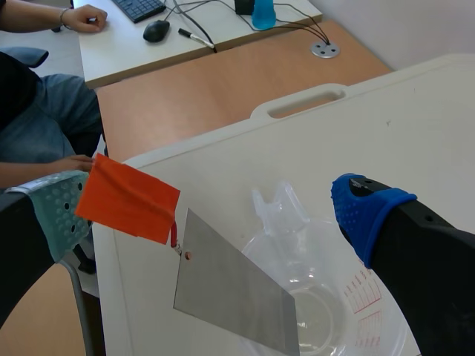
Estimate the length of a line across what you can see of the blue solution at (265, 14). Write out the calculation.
Real size ≈ 6.8 cm
Opposite edges: (251, 14), (275, 14)
Apparent size = 275 − 251 = 24 px
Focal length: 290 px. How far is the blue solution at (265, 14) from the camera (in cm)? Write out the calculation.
Distance = focal length × real size ÷ apparent size = 290 × 6.8 ÷ 24 = 82.2 cm
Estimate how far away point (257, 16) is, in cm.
81.9
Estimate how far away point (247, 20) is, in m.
0.855
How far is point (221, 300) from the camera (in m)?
0.138
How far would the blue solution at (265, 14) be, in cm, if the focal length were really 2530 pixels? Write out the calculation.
Distance = focal length × real size ÷ apparent size = 2530 × 6.8 ÷ 24 = 716.8 cm
